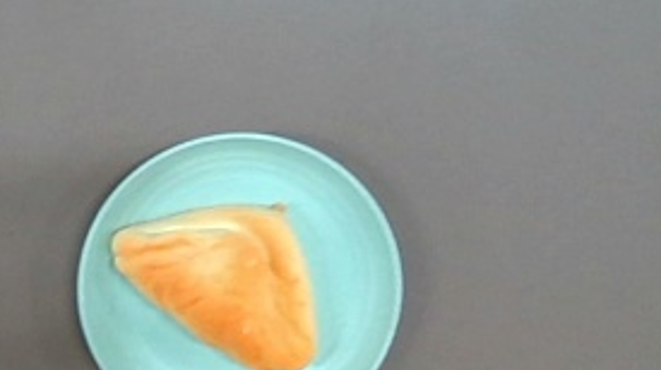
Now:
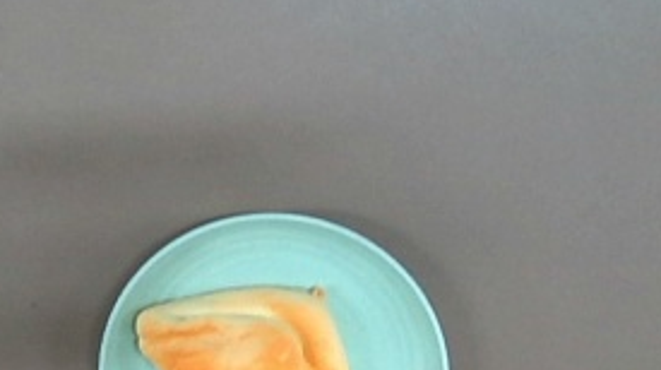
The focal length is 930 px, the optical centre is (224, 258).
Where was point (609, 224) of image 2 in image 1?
[537, 137]
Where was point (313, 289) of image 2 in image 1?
[276, 205]
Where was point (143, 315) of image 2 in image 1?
[117, 235]
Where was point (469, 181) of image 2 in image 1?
[412, 101]
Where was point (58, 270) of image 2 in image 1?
[35, 198]
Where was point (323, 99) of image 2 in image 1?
[278, 29]
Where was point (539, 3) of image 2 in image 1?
out of view
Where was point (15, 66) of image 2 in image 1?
out of view
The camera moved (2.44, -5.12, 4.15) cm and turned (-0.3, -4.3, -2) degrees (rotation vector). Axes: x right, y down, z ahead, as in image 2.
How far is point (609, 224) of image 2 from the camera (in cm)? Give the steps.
In image 1: (537, 137)
Lens distortion: small
Without the rotation = (537, 137) rotated by (0.3, 4.3, 2) degrees = (621, 141)
Parallax in y = 141 − 224 = -83 px
Pixels from centre = 141 − 258 = -117 px
Depth = (focal length × move down − pixels from centre × move ahead) / parallax = (930 × (-5.12) − (-117) × 4.15) / (-83) = (-4761.6 − (-485.55)) / (-83) = -4276.05 / (-83) = 51.5 cm
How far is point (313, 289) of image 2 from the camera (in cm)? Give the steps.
In image 1: (276, 205)
Lens distortion: small
Without the rotation = (276, 205) rotated by (0.3, 4.3, 2) degrees = (348, 203)
Parallax in y = 203 − 289 = -86 px
Pixels from centre = 203 − 258 = -55 px
Depth = (focal length × move down − pixels from centre × move ahead) / parallax = (930 × (-5.12) − (-55) × 4.15) / (-86) = (-4761.6 − (-228.25)) / (-86) = -4533.35 / (-86) = 52.7 cm
